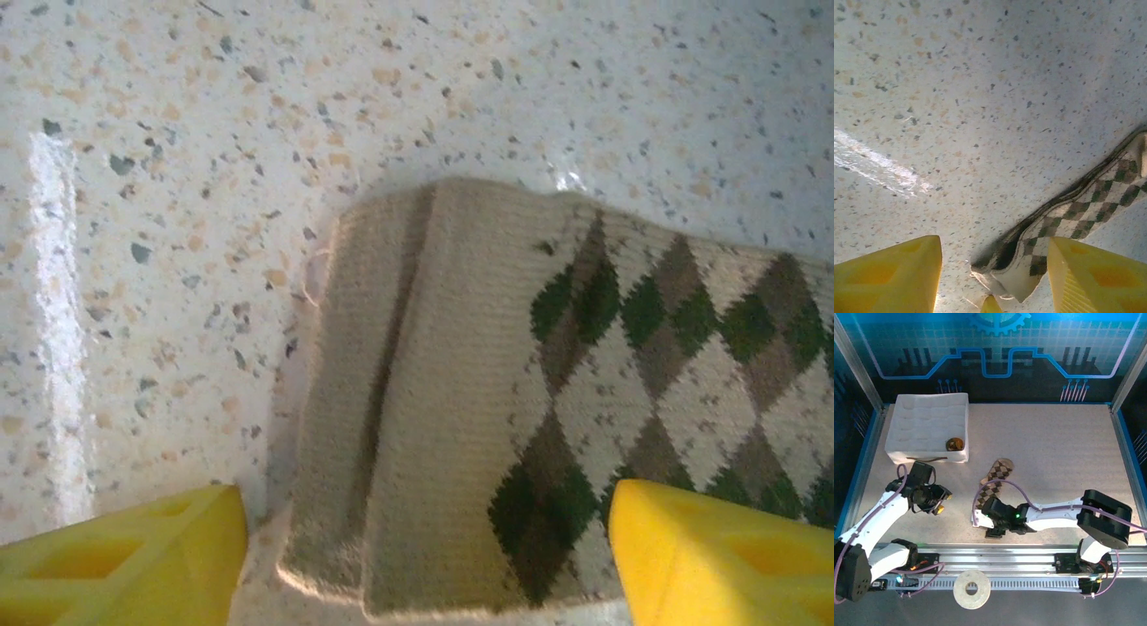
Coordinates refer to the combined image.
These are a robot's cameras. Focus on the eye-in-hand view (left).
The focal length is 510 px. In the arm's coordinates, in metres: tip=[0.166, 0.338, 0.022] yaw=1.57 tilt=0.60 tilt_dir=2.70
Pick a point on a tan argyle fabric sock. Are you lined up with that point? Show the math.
Tan argyle fabric sock: pixel (522, 391)
Where the gripper would land if lowered straight down: (426, 507)
Gap right in the picture ≈ 0.019 m
Gap up in the picture ≈ 0.020 m
Picture right, in the arm's axes = (cos(yaw), sin(yaw)) = (cos(1.57), sin(1.57)) = (0.001, 1.000)
Picture up, in the arm's axes = (-sin(yaw), cos(yaw)) = (-1.000, 0.001)
Move = gap right × picture right + gap up × picture up = 0.019 × (0.001, 1.000) + 0.020 × (-1.000, 0.001) = (-0.020, 0.019) m
New position = tip + move = (0.166, 0.338) + (-0.020, 0.019) = (0.146, 0.357) m
Distance to move = √((-0.020)² + 0.019²) = 0.028 m
Lined up (within 0.02 m)? 0.028 ≥ 0.02, so no
